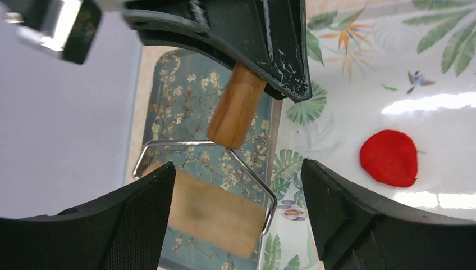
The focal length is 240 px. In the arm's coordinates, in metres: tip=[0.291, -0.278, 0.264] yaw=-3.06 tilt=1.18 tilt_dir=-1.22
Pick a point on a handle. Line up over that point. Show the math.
Handle: pixel (230, 123)
Going straight down, the gripper lands at: (332, 180)
Gap right in the image ≈ -0.011 m
Gap up in the image ≈ 0.029 m
Image right, in the arm's axes = (cos(yaw), sin(yaw)) = (cos(-3.06), sin(-3.06)) = (-0.997, -0.082)
Image up, in the arm's axes = (-sin(yaw), cos(yaw)) = (0.082, -0.997)
Move = gap right × image right + gap up × image up = -0.011 × (-0.997, -0.082) + 0.029 × (0.082, -0.997) = (0.013, -0.028) m
Target = tip + move = (0.291, -0.278) + (0.013, -0.028) = (0.304, -0.306) m
Length of the move = √(0.013² + (-0.028)²) = 0.031 m
Lined up before the move (within 0.02 m)? 0.031 ≥ 0.02, so no
